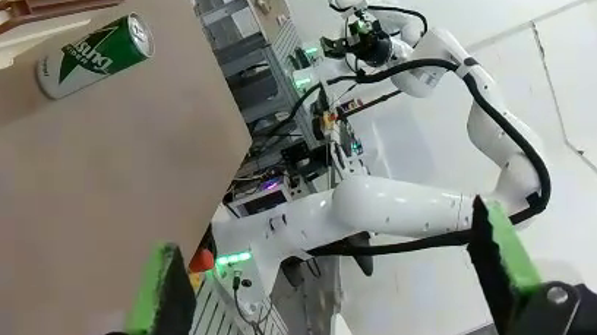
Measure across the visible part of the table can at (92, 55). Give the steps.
Physical size ≈ 4.9 cm
Edges: (84, 38), (104, 78)
Apparent size = √((104 - 84)² + (78 - 38)²) = 45 px
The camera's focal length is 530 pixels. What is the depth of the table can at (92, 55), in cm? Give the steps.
Depth = focal length × physical size / apparent size = 530 × 4.9 / 45 = 57.7 cm
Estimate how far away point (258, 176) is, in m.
3.28
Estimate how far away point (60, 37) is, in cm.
60.8
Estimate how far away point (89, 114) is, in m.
0.63
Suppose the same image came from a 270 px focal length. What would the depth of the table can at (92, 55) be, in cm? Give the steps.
Depth = focal length × physical size / apparent size = 270 × 4.9 / 45 = 29.4 cm
